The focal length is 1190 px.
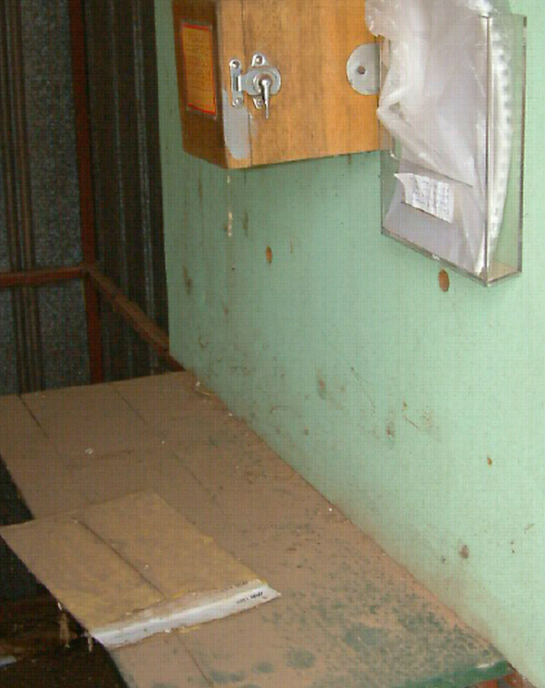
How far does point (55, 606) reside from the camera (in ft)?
16.2

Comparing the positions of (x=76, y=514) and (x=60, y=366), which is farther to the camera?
(x=60, y=366)

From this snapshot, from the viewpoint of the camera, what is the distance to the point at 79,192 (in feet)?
15.3

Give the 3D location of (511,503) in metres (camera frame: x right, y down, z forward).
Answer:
(0.35, 0.23, 1.74)

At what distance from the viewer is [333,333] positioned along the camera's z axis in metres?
2.28

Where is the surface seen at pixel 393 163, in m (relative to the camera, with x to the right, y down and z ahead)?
(0.20, -0.29, 1.92)

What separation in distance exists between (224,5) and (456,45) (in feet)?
1.21

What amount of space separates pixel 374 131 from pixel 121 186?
2.26 meters

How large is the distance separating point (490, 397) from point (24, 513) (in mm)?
3497

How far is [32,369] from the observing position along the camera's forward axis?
485 centimetres

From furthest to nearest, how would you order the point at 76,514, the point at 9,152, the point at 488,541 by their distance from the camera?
the point at 9,152 → the point at 76,514 → the point at 488,541

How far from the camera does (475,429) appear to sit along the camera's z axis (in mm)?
1817

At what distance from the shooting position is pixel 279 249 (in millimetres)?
2482

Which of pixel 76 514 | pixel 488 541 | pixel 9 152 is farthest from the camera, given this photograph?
pixel 9 152

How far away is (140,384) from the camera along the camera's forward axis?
3.12 meters

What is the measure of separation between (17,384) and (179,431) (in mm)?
2204

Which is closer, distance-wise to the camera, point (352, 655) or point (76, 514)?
point (352, 655)

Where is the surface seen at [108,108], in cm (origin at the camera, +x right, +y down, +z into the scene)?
(-57, -82, 413)

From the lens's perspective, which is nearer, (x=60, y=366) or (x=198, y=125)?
(x=198, y=125)

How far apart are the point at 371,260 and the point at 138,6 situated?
5.98ft

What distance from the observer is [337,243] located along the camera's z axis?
220 cm

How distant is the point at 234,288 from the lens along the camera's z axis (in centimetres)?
277

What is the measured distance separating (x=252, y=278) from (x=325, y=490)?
0.53 m
